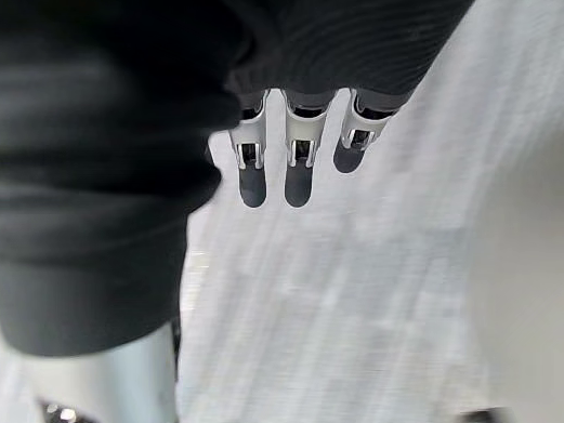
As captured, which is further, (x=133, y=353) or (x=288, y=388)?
(x=288, y=388)

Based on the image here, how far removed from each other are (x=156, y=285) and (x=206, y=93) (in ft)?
0.116

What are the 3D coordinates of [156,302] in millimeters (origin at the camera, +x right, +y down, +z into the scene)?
(-23, 17, 61)

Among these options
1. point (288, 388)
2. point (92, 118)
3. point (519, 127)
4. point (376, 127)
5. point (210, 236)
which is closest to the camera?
point (92, 118)

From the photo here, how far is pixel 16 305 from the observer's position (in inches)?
1.84

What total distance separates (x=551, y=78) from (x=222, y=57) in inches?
23.54

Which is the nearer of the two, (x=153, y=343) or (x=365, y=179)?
(x=153, y=343)

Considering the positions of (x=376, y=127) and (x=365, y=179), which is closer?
(x=376, y=127)

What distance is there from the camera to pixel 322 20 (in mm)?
58

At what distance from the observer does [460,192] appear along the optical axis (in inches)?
19.79

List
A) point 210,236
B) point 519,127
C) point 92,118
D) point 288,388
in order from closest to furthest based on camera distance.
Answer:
point 92,118 < point 519,127 < point 288,388 < point 210,236

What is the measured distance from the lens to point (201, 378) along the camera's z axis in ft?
2.258

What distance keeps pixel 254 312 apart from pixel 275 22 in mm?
637

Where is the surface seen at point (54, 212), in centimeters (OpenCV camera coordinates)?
(-3.1, 0.0, 4.4)

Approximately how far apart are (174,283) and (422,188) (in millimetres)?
527

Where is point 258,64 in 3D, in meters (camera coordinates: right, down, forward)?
(-0.005, -0.029, 0.064)

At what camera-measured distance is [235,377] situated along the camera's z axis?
2.133 ft

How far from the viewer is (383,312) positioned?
1.755ft

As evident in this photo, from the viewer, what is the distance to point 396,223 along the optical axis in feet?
1.773

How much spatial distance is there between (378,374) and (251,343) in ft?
0.796

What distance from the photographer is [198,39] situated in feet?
0.144

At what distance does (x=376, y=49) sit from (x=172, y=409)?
0.278 feet

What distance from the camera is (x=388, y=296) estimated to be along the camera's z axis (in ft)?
1.755
